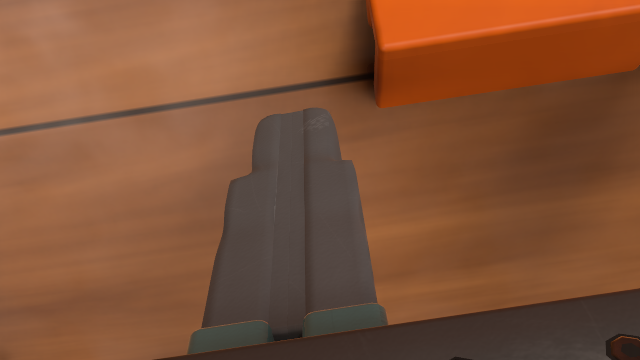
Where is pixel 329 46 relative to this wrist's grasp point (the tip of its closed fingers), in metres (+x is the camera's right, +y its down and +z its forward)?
(0.008, -0.036, 0.025)

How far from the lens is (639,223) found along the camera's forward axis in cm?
22.5

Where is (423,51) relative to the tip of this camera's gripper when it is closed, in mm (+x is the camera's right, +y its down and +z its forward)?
(34, -30, 4)

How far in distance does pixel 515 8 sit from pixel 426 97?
0.043 meters

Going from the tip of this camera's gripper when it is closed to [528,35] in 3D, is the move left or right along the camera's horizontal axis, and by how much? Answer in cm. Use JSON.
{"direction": "right", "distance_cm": 6.4}

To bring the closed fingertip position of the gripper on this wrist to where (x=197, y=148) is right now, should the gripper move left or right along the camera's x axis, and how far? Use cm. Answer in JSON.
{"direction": "left", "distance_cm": 3.9}

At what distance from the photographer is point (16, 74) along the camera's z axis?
0.585 feet

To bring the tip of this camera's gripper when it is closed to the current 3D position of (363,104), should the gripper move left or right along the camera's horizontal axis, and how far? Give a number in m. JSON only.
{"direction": "right", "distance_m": 0.020}

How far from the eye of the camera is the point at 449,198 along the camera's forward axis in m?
0.213

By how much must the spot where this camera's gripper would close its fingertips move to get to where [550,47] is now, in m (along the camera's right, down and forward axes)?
(0.074, -0.033, 0.012)

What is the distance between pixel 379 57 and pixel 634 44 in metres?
0.081

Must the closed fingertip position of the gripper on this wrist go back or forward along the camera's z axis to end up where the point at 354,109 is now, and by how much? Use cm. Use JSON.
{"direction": "forward", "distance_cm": 3.8}

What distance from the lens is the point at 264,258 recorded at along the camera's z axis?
0.096 m

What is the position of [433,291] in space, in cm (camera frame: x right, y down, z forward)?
(4.9, 4.8, 23.9)

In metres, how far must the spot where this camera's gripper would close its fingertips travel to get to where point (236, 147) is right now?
0.050

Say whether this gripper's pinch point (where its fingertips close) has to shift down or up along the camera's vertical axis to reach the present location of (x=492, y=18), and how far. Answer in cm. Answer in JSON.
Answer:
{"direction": "up", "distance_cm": 3.8}

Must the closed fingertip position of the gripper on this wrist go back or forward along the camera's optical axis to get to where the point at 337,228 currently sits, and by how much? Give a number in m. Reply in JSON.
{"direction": "back", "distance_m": 0.054}

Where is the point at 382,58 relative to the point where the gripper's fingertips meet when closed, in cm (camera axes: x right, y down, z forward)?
(2.3, -2.8, 0.6)

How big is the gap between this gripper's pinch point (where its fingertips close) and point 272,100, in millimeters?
41

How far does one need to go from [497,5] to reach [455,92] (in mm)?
37
